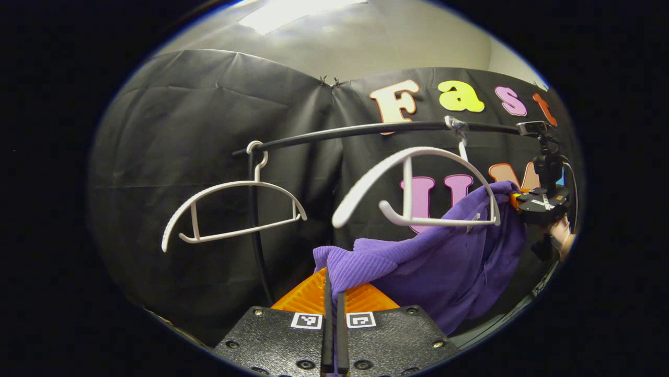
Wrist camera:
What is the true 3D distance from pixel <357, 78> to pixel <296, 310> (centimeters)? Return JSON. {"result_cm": 120.8}
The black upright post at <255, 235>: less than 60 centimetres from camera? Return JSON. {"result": true}
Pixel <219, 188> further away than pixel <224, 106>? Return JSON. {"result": false}
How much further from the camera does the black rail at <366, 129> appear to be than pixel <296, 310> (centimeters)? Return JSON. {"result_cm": 16.1}
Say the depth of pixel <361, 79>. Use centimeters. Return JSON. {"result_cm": 83.0}
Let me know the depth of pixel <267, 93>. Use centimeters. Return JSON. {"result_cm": 54.8}
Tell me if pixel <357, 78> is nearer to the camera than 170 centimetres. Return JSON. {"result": true}
